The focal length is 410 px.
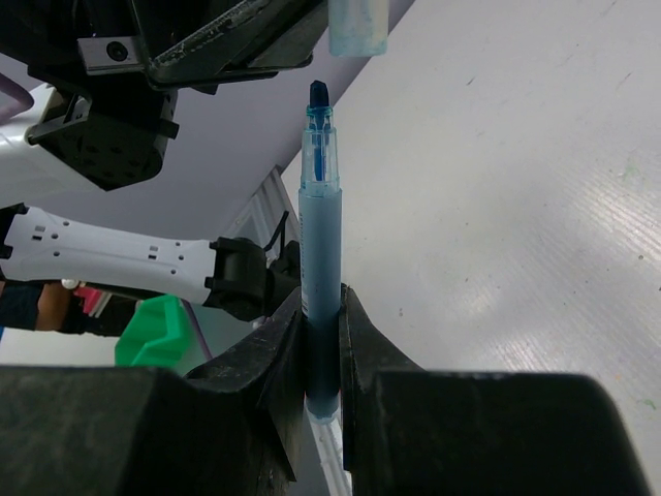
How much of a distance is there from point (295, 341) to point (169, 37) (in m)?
0.10

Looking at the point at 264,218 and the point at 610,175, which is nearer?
the point at 610,175

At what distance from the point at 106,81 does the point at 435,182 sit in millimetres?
345

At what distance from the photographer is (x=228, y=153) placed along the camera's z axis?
2.347 ft

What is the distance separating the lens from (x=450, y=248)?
426 mm

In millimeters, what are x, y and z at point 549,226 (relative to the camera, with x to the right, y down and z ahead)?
(186, -17, 356)

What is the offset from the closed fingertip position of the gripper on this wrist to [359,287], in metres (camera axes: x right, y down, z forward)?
(0.031, 0.033, 0.357)

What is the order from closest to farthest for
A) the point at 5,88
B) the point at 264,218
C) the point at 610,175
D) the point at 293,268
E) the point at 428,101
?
the point at 5,88
the point at 610,175
the point at 428,101
the point at 293,268
the point at 264,218

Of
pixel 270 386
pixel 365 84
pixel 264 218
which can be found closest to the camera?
pixel 270 386

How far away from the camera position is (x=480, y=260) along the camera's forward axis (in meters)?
0.40

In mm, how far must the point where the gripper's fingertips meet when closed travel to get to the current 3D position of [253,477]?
85

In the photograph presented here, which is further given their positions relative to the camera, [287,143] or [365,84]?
[287,143]

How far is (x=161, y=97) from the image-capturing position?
246 mm

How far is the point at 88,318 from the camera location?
1.46m

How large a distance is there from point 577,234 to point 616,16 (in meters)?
0.21

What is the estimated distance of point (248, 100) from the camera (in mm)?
661

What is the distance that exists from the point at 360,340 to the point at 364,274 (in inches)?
16.34

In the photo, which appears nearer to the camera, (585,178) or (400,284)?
(585,178)

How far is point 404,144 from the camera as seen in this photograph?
1.737ft

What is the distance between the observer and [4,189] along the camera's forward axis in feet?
0.94

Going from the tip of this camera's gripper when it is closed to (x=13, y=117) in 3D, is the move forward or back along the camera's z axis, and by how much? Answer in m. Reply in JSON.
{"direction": "forward", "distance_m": 0.113}

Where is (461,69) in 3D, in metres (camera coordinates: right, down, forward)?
(0.150, -0.217, 0.496)

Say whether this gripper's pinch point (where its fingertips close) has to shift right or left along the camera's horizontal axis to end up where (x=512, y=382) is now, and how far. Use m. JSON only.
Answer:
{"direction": "right", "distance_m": 0.020}

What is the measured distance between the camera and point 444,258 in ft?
1.40

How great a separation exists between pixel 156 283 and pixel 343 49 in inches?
16.45

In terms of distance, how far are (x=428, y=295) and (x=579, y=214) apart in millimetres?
161

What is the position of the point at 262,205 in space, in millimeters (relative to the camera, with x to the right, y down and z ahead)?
(-141, -76, 755)
